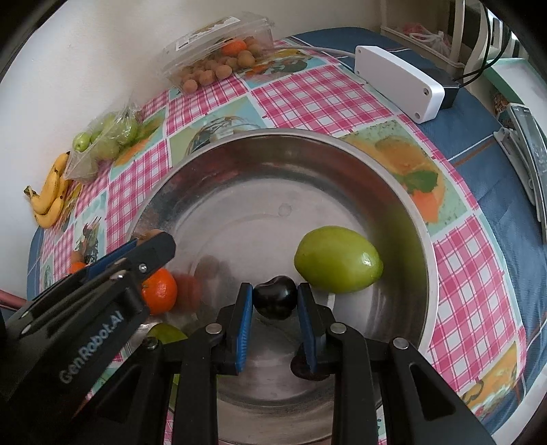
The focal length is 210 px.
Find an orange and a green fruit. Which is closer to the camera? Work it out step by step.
Orange: pixel (160, 288), depth ~ 13.5 cm
Green fruit: pixel (335, 258), depth ~ 10.6 cm
Depths: 10.6 < 13.5
Answer: green fruit
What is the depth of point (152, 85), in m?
0.290
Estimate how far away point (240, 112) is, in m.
0.211
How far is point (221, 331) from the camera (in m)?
0.073
